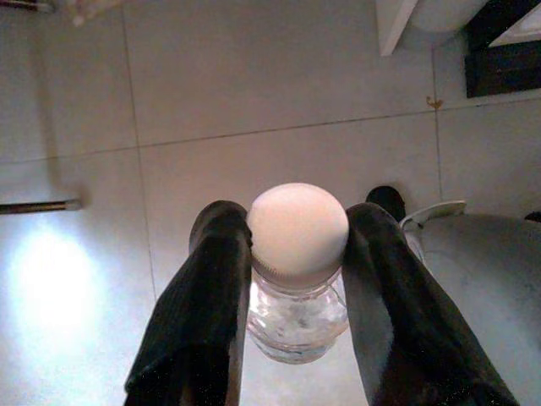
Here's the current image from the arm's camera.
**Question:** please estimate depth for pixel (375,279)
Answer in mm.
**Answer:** 70 millimetres

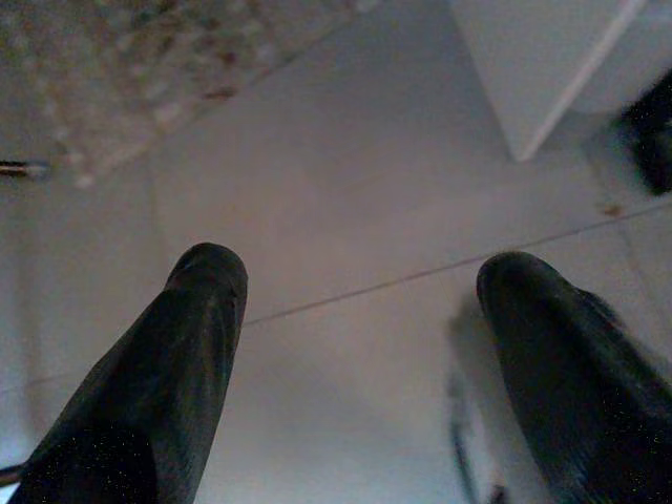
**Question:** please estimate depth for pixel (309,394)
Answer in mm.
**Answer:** 515 millimetres

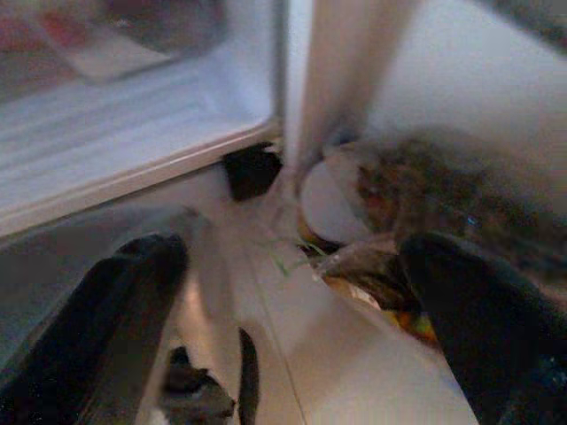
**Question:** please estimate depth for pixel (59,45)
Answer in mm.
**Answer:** 408 millimetres

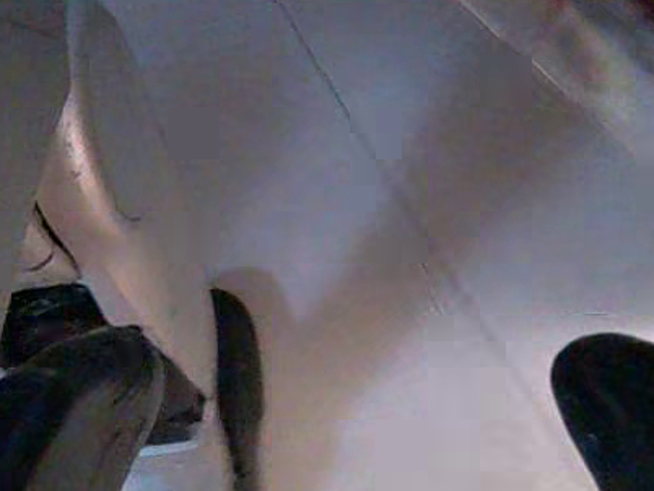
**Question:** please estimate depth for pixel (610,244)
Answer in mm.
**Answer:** 544 millimetres

